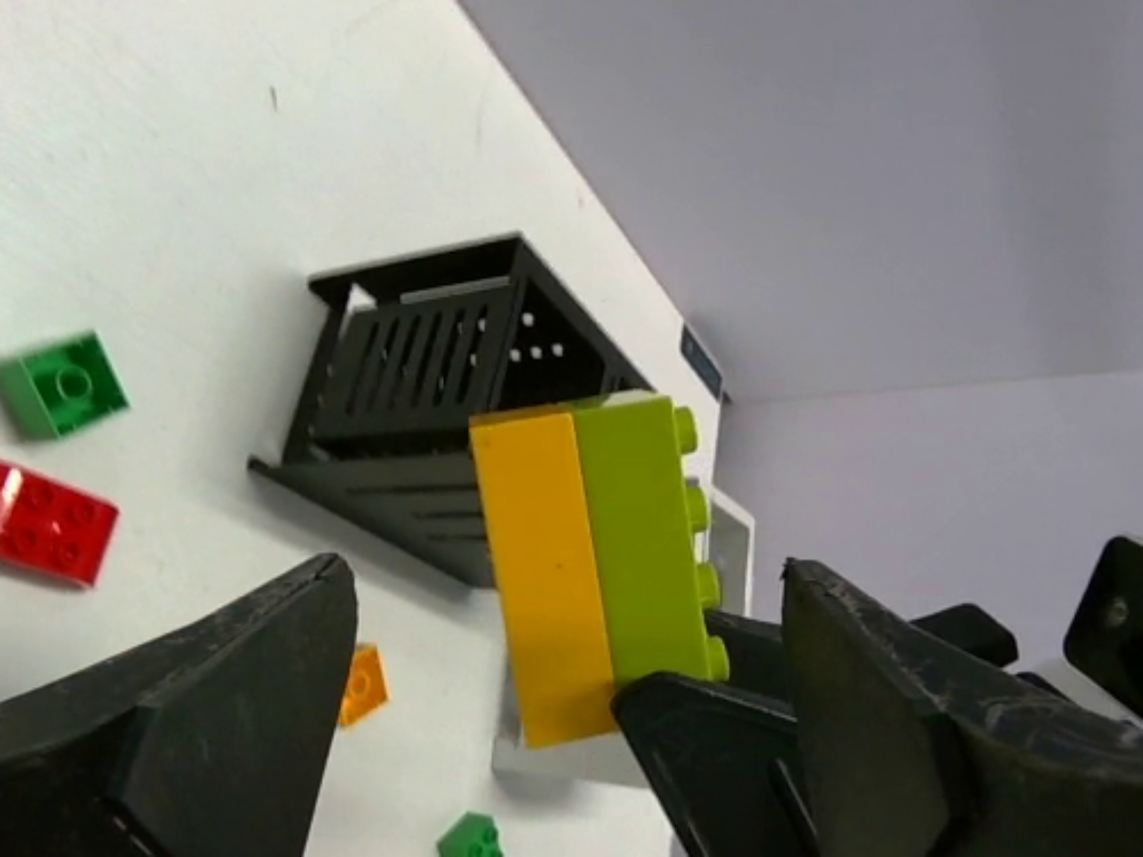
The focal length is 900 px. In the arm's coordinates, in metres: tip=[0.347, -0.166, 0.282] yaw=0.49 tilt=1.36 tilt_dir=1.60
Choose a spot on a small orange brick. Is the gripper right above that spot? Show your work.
Small orange brick: pixel (364, 698)
Going straight down, the gripper lands: left of the picture
Offset right in the picture ~ 0.231 m
Offset up in the picture ~ -0.039 m
Picture right, in the arm's axes = (cos(yaw), sin(yaw)) = (cos(0.49), sin(0.49)) = (0.882, 0.471)
Picture up, in the arm's axes = (-sin(yaw), cos(yaw)) = (-0.471, 0.882)
Move = offset right * picture right + offset up * picture up = 0.231 * (0.882, 0.471) + (-0.039) * (-0.471, 0.882) = (0.222, 0.074) m
New position = tip + move = (0.347, -0.166) + (0.222, 0.074) = (0.569, -0.092) m
Distance to move = sqrt(0.222**2 + 0.074**2) = 0.234 m
Lined up (within 0.02 m)? 0.234 >= 0.02, so no
